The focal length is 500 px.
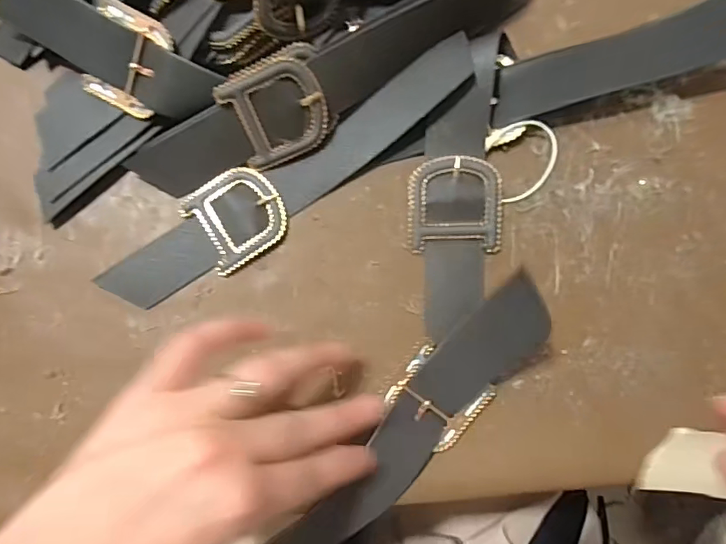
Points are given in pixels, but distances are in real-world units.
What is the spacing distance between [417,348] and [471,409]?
4.3cm

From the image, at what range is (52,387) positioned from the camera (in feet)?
0.847

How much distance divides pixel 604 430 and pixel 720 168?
5.83 inches

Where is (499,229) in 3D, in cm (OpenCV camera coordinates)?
(7.0, -2.1, 27.8)

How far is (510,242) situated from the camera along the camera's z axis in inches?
11.09

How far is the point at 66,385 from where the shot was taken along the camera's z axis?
25.9cm

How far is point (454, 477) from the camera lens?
0.265 meters

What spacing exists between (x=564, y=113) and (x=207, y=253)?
8.15 inches

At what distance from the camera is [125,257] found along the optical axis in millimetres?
270

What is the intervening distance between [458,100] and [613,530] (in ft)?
3.406

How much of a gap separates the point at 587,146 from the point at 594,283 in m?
0.073

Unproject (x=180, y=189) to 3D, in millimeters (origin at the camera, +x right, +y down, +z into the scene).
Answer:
(-105, -47, 278)

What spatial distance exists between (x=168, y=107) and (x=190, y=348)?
14.0 centimetres

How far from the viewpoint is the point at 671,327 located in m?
0.278

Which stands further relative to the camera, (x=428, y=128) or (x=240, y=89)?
(x=428, y=128)

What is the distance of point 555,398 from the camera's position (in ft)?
0.889

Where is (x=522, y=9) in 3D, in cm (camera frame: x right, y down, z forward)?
(8.4, -14.1, 30.3)

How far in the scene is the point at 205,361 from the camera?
0.190 m

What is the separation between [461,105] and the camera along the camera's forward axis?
0.909ft
